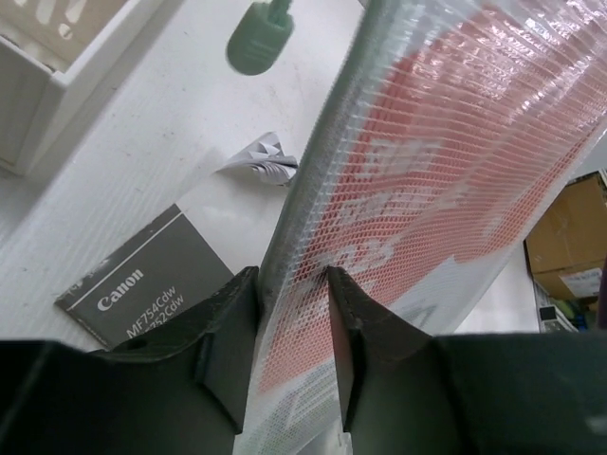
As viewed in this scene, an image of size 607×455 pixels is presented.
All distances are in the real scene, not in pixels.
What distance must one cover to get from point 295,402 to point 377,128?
158mm

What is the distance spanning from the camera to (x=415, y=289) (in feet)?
0.716

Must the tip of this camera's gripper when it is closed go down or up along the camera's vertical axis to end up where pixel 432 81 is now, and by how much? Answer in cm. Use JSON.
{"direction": "up", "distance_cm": 6.5}

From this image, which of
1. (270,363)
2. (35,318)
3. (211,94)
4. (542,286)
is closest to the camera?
(270,363)

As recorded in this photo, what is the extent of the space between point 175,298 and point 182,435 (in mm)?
177

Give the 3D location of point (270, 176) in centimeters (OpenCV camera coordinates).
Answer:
(-2.6, -4.0, 26.9)

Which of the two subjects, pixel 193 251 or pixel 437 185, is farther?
pixel 193 251

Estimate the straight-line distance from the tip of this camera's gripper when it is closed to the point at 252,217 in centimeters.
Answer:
14.2

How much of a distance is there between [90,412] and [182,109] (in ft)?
0.943

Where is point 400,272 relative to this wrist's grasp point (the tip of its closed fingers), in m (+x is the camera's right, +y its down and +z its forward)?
(0.054, 0.004, 0.039)

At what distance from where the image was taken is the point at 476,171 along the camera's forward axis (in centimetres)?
17.1

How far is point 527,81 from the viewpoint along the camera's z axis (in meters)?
0.151

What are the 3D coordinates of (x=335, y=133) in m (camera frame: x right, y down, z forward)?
(0.008, -0.028, 0.105)

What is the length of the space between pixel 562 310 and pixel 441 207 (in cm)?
88.8

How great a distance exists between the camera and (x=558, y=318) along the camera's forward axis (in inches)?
31.44

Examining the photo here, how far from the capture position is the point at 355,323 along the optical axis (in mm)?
85

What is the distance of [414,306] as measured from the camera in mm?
237

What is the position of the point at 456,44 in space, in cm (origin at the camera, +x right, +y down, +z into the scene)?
(4.7, -5.9, 11.6)

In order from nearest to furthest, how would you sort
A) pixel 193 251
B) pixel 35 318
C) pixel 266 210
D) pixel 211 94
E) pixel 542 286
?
pixel 35 318
pixel 193 251
pixel 266 210
pixel 211 94
pixel 542 286

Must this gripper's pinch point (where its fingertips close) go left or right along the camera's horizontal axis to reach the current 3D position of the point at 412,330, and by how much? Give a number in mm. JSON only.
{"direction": "right", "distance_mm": 29}

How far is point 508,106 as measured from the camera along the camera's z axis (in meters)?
0.154

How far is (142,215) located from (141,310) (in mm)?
64

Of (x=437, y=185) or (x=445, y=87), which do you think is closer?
(x=445, y=87)

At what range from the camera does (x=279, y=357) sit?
0.517ft

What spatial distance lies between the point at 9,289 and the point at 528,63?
25.6 cm

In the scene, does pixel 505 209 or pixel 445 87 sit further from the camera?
pixel 505 209

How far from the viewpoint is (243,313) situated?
0.360 feet
